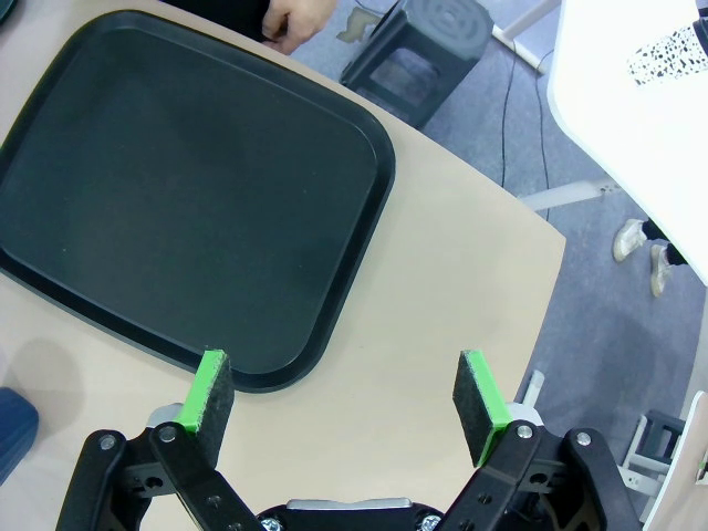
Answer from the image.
Is the stool at (434, 45) or is the surface at (263, 107) the farther one from the camera? -> the stool at (434, 45)
Is the surface at (384, 240) or is the surface at (143, 166) the farther one from the camera? -> the surface at (384, 240)
Is the surface at (592, 337) or is the surface at (107, 259) the farther one from the camera? -> the surface at (592, 337)
The stool at (434, 45) and the surface at (384, 240): distance, in cm? Roughly is fine. -> around 84 centimetres
Need depth of the surface at (306, 263) from the camera. (Unit: cm) Roughly is fine. -> around 34 centimetres
